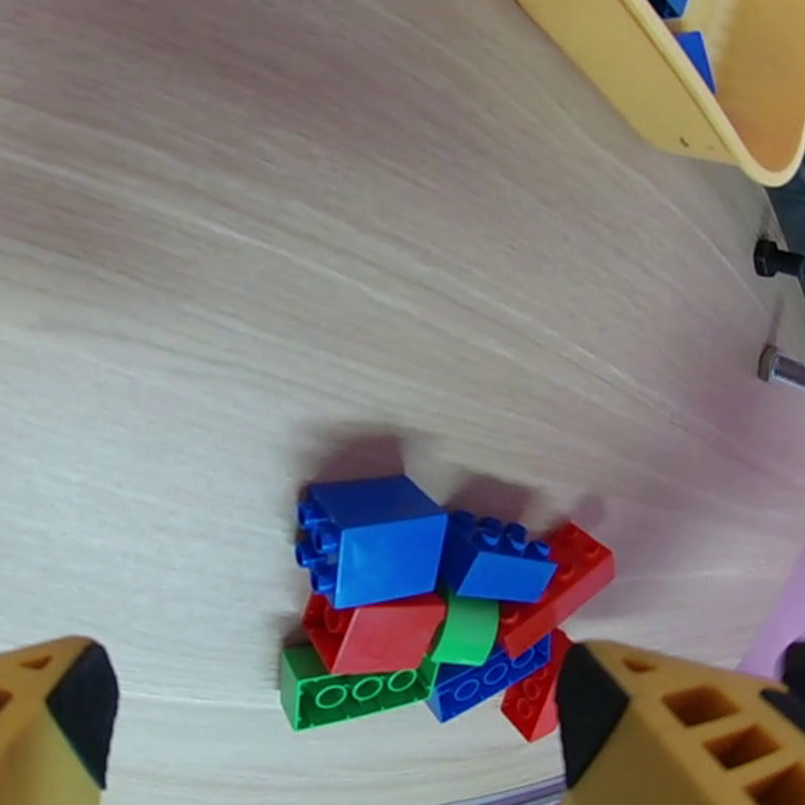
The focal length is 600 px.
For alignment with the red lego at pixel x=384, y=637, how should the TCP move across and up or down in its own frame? 0.017 metres to the right, 0.086 metres down
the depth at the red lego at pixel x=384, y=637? 0.199 metres
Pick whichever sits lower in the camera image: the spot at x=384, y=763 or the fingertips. the spot at x=384, y=763
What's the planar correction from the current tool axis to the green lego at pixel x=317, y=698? 0.008 metres to the left, 0.121 metres down
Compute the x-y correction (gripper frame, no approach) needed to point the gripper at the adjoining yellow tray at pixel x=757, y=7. 0.228 metres to the right, 0.171 metres up
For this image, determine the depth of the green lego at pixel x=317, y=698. 0.210 metres
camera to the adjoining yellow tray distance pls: 0.201 metres
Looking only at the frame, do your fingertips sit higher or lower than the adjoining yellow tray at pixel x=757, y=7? lower
